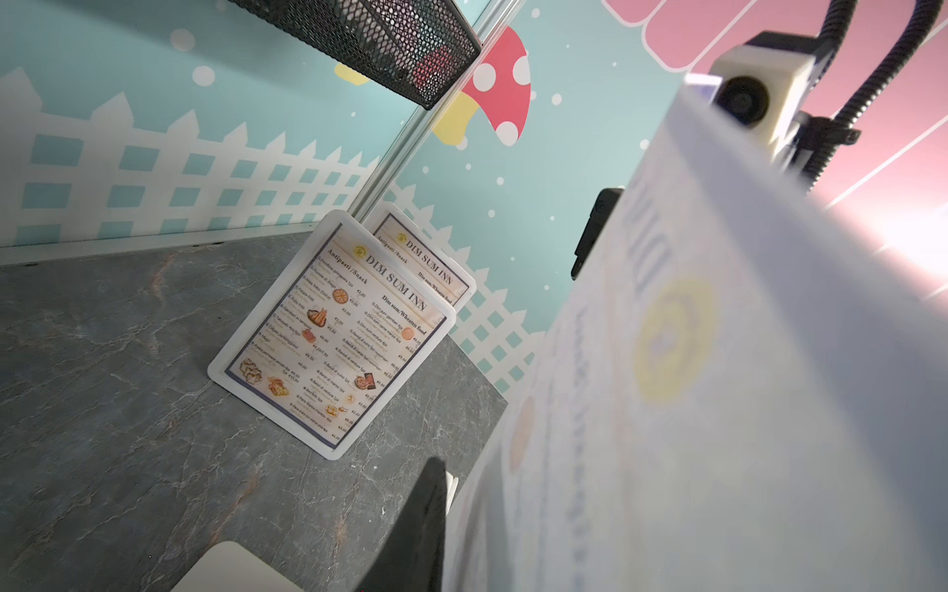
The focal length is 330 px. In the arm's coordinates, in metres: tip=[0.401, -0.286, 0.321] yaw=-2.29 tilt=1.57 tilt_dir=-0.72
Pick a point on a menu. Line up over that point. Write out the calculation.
Menu: pixel (334, 342)
Spot straight below the gripper: below the image
Gap right in the image ≈ -0.037 m
Gap up in the image ≈ 0.233 m
Image right, in the arm's axes = (cos(yaw), sin(yaw)) = (cos(-2.29), sin(-2.29)) = (-0.659, -0.752)
Image up, in the arm's axes = (-sin(yaw), cos(yaw)) = (0.752, -0.659)
Move = gap right × image right + gap up × image up = -0.037 × (-0.659, -0.752) + 0.233 × (0.752, -0.659) = (0.200, -0.126) m
New position = tip + move = (0.401, -0.286) + (0.200, -0.126) = (0.601, -0.412) m
Length of the move = √(0.200² + (-0.126)²) = 0.236 m
Lined up to begin with (within 0.02 m)? 0.236 ≥ 0.02, so no
